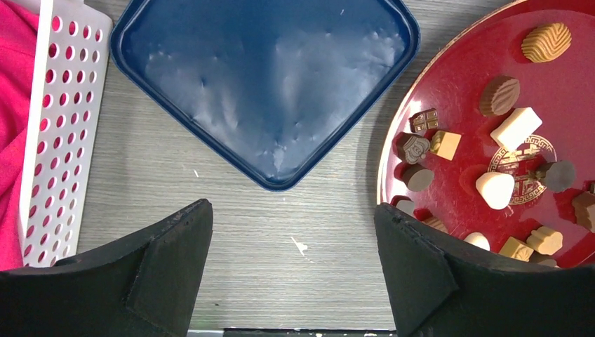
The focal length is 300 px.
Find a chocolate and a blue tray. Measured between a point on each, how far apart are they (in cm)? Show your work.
Chocolate: pixel (412, 144), depth ≈ 26.1 cm
Blue tray: pixel (267, 71), depth ≈ 25.0 cm
Offset across the image ≈ 13.7 cm
Depth offset = 26.1 − 25.0 = 1.1 cm
Distance = √(offset across the image² + depth offset²) = √(13.7² + 1.1²) = 13.7 cm
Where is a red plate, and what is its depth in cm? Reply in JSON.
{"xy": [482, 55], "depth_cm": 25.9}
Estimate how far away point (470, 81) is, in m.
0.264
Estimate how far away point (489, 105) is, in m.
0.259
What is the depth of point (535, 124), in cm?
26.1
